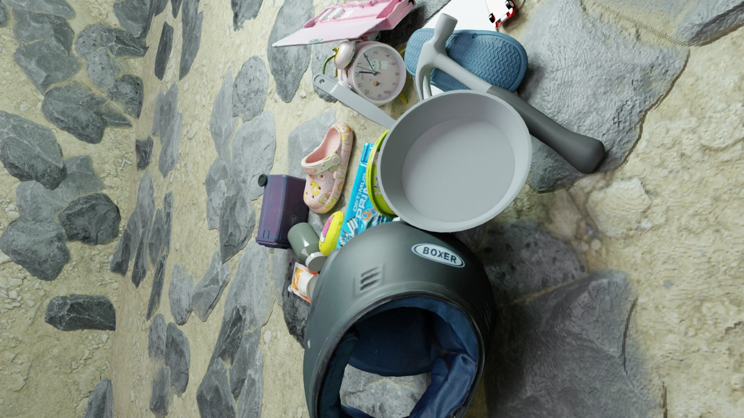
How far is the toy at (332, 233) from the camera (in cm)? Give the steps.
Opposite edges: (338, 210), (323, 255)
Actual span ≈ 9.2 cm
Span in the image = √((338 - 323)² + (255 - 210)²) = 47 px
Focal length ≈ 530 px
Depth = focal length · actual span / span in the image = 530 · 9.2 / 47 = 103.7 cm
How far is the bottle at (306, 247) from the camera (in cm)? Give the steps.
Opposite edges: (295, 224), (320, 271)
Actual span ≈ 11.0 cm
Span in the image = √((320 - 295)² + (271 - 224)²) = 53 px
Depth = focal length · actual span / span in the image = 530 · 11.0 / 53 = 110.0 cm
